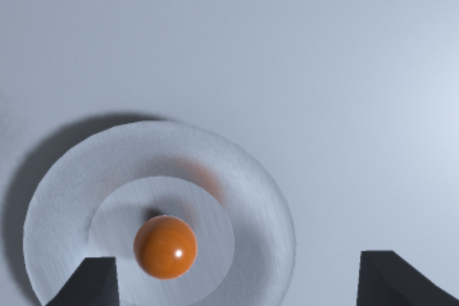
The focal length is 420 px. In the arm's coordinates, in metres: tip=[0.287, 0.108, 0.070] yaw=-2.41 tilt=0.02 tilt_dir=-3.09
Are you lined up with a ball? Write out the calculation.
Ball: at (166, 247)
Going straight down, the gripper lands at: (213, 164)
Offset right in the picture ≈ -0.030 m
Offset up in the picture ≈ -0.041 m
Picture right, in the arm's axes = (cos(yaw), sin(yaw)) = (cos(-2.41), sin(-2.41)) = (-0.744, -0.668)
Picture up, in the arm's axes = (-sin(yaw), cos(yaw)) = (0.668, -0.744)
Move = offset right * picture right + offset up * picture up = -0.030 * (-0.744, -0.668) + (-0.041) * (0.668, -0.744) = (-0.005, 0.051) m
New position = tip + move = (0.287, 0.108) + (-0.005, 0.051) = (0.282, 0.159) m
Length of the move = sqrt((-0.005)^2 + 0.051^2) = 0.051 m
Lined up (within 0.02 m)? 0.051 >= 0.02, so no
